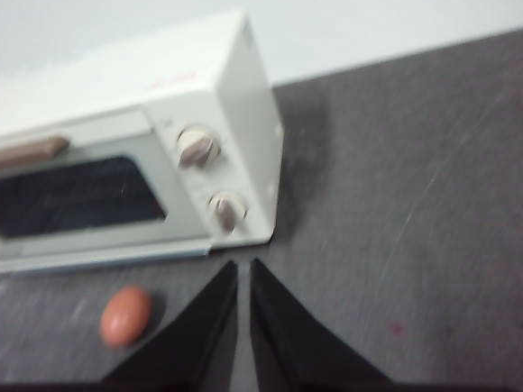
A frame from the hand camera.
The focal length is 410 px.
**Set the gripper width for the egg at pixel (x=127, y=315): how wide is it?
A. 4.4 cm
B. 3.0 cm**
A

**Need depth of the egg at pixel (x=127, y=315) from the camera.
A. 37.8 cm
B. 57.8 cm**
A

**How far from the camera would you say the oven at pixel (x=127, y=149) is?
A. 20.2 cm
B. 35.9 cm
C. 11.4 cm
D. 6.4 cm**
B

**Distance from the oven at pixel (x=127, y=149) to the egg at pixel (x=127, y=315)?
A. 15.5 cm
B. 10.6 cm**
A

